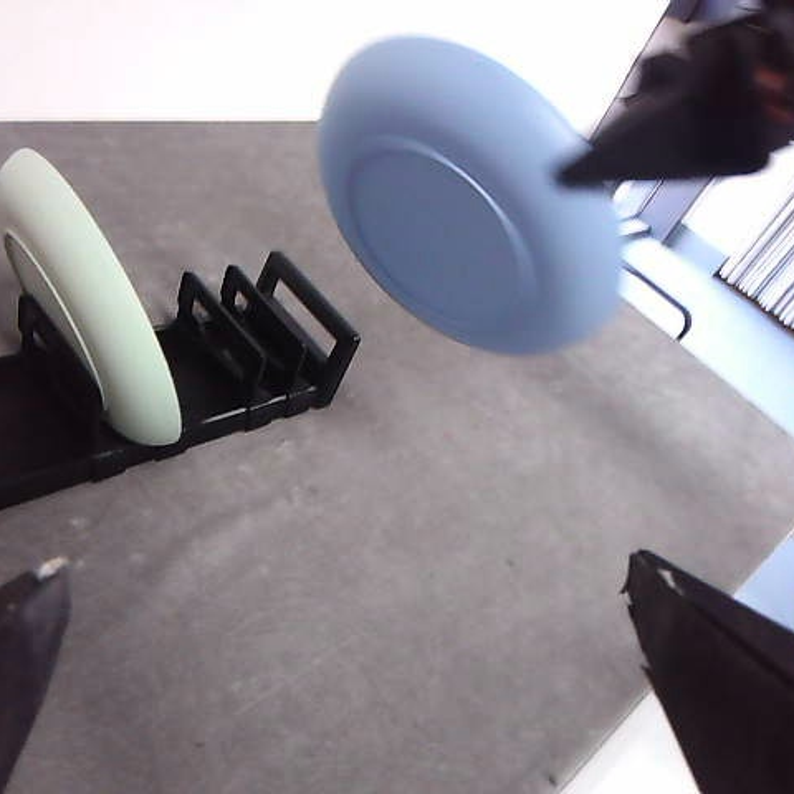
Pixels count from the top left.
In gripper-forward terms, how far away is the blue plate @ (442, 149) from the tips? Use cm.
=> 27.7 centimeters.
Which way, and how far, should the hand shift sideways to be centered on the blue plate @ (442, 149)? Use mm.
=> Right by 43 millimeters.
